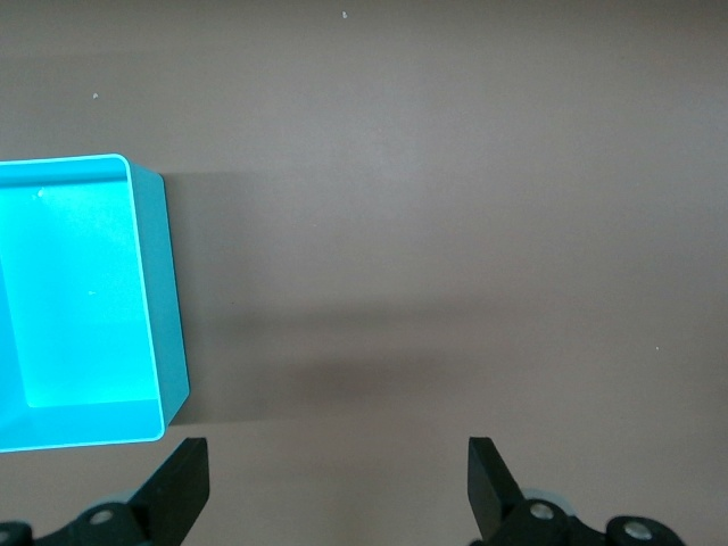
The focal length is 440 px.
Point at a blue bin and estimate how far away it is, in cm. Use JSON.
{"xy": [94, 369], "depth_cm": 57.7}
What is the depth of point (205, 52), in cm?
52.0
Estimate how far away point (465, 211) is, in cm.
55.4
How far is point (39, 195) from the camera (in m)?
0.540
